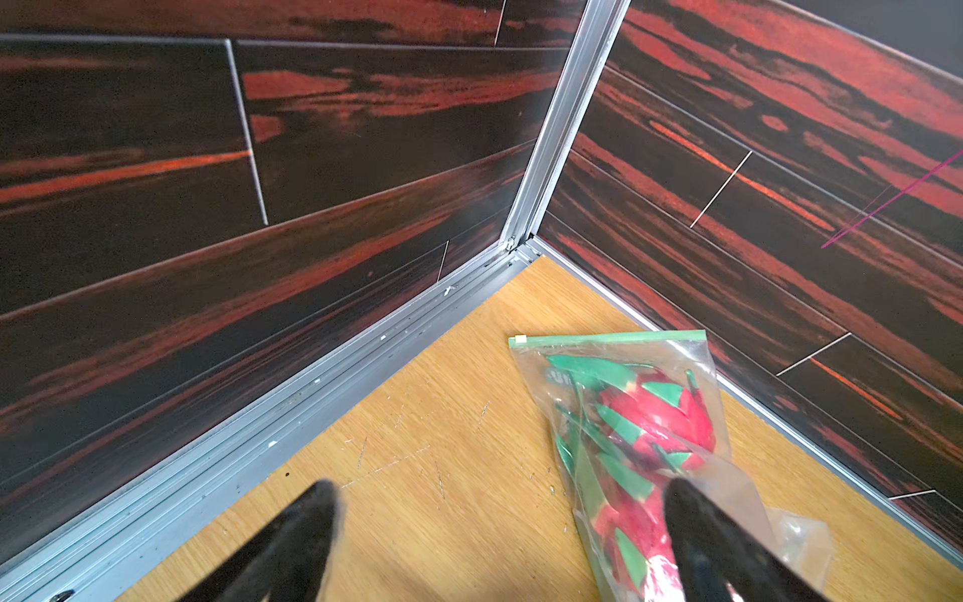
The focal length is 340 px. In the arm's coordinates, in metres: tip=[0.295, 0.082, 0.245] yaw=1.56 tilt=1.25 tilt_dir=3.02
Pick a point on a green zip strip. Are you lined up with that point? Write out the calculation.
Green zip strip: at (529, 341)
Where the gripper would land if lowered straight down: (395, 595)
Offset right in the picture ≈ 0.116 m
Offset up in the picture ≈ 0.234 m
Picture right, in the arm's axes = (cos(yaw), sin(yaw)) = (cos(1.56), sin(1.56)) = (0.011, 1.000)
Picture up, in the arm's axes = (-sin(yaw), cos(yaw)) = (-1.000, 0.011)
Move = offset right · picture right + offset up · picture up = 0.116 · (0.011, 1.000) + 0.234 · (-1.000, 0.011) = (-0.233, 0.119) m
New position = tip + move = (0.295, 0.082) + (-0.233, 0.119) = (0.062, 0.201) m
Length of the move = √((-0.233)² + 0.119²) = 0.262 m
Lined up (within 0.02 m)? 0.262 ≥ 0.02, so no
